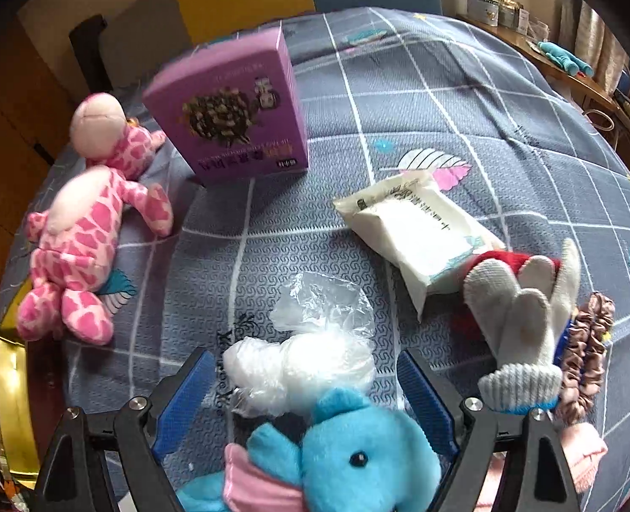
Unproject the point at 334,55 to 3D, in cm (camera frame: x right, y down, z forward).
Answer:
(3.5, -32.1, 32.4)

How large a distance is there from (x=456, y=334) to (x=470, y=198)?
4.44 inches

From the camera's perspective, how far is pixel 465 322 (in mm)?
144

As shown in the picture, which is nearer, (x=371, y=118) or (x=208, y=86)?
(x=208, y=86)

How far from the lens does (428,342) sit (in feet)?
0.473

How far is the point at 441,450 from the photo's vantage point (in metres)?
0.058

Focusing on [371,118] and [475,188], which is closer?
[475,188]

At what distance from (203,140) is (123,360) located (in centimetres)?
19.2

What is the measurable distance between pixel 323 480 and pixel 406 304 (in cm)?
11.5

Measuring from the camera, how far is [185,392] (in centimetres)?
7.5

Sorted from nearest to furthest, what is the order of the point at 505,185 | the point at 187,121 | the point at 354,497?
the point at 354,497 < the point at 187,121 < the point at 505,185

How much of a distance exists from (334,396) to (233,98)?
18.7 cm

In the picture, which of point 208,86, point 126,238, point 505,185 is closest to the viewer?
point 208,86

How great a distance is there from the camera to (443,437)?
0.060 meters

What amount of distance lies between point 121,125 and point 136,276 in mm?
167

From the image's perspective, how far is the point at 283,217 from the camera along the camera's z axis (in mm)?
203

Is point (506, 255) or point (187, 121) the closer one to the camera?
point (506, 255)

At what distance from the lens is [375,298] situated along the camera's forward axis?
0.163 meters

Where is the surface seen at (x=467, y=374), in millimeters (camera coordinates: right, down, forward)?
(96, 71, 129)

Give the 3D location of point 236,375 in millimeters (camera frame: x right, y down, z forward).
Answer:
(-40, 61, 118)

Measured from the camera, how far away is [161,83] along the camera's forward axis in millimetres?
129

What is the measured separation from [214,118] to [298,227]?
10.5 cm

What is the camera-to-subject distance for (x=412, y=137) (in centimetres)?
22.3
